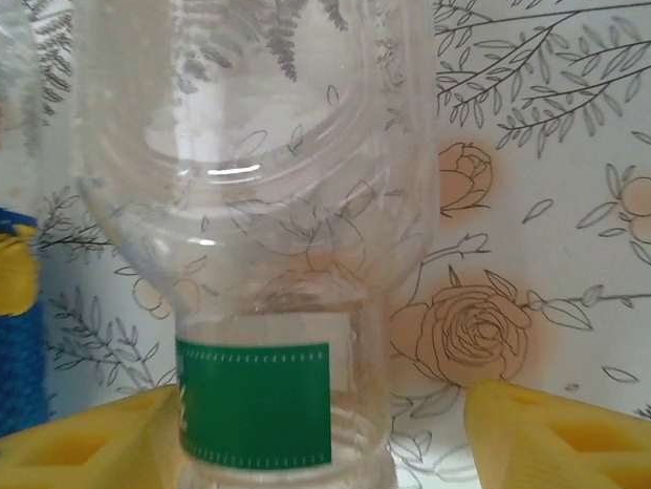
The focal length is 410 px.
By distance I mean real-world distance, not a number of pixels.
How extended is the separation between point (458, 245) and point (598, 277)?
34mm

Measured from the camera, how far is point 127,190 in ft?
0.374

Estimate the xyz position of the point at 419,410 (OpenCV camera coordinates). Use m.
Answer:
(0.024, 0.042, 0.103)

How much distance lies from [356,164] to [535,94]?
1.89 inches

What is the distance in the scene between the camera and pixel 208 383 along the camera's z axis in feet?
0.216

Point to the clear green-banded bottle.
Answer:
(260, 307)

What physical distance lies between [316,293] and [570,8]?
9.7cm

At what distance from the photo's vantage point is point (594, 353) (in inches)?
3.86

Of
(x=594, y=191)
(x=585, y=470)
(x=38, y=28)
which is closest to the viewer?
(x=585, y=470)

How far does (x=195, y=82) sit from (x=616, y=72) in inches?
4.33

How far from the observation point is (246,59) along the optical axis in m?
0.113

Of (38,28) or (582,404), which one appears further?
(38,28)

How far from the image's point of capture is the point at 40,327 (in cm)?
11.6

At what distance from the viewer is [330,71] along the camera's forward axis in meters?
0.110

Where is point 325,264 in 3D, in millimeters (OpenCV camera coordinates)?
(0, 5, 106)

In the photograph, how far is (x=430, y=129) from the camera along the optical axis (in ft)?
0.347

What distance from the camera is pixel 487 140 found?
104mm

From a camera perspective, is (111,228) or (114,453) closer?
(114,453)
